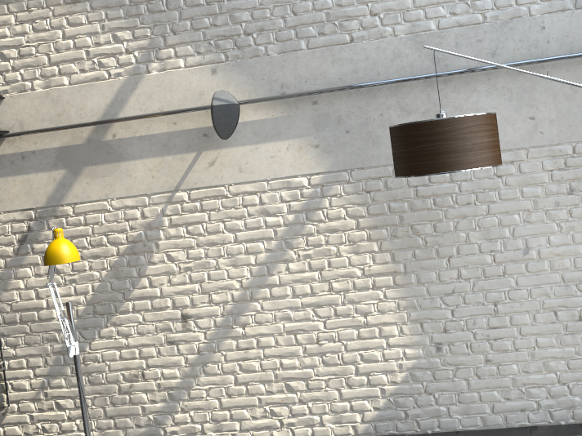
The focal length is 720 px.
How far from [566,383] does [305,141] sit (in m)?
2.21

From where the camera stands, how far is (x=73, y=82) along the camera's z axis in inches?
191

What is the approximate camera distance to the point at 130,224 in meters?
4.88

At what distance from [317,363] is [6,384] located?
2180 mm

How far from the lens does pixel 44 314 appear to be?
506 cm

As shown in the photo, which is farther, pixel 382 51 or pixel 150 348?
pixel 150 348

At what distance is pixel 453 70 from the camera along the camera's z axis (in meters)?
4.33

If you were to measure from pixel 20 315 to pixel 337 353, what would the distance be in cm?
220

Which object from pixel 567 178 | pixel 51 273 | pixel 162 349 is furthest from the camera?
pixel 162 349

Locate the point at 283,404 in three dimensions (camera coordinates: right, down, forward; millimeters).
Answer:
(-48, 1219, 4801)

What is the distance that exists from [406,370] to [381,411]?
1.04 ft

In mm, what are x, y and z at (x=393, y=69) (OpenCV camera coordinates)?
(638, -923, 4438)

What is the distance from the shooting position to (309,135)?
4.59 meters

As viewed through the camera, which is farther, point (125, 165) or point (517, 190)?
point (125, 165)

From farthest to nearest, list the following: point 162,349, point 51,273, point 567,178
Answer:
point 162,349
point 51,273
point 567,178

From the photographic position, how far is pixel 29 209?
5018mm

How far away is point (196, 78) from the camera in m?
4.69

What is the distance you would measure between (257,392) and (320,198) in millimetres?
1342

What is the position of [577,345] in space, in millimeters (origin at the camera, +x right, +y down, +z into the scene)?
(1756, 784, 4390)

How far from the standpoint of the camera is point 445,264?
4.50 meters

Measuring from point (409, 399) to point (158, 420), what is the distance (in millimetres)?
1687

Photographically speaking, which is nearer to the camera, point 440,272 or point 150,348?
point 440,272

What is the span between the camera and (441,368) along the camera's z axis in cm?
456
